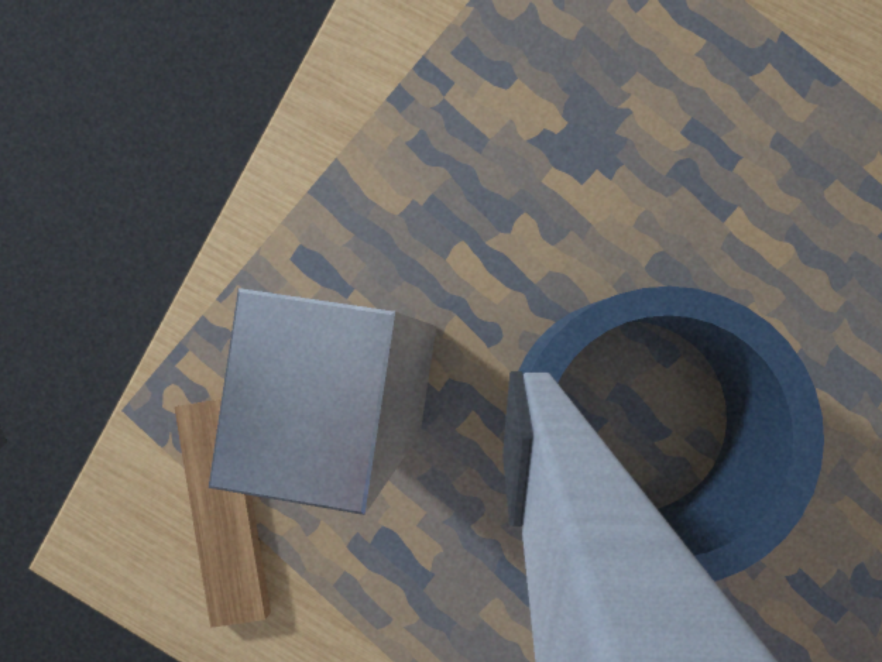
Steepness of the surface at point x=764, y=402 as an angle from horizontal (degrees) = 90
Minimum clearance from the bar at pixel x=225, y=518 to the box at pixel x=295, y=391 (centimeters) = 4.1
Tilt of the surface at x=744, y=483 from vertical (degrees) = 0
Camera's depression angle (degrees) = 86
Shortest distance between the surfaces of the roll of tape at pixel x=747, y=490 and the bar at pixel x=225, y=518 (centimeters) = 11.0
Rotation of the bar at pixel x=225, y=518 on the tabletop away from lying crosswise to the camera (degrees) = 80
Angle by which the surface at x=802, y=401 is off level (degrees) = 0
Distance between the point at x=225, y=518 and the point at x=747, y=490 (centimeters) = 19.6
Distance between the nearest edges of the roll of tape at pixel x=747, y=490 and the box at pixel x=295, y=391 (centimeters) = 3.4
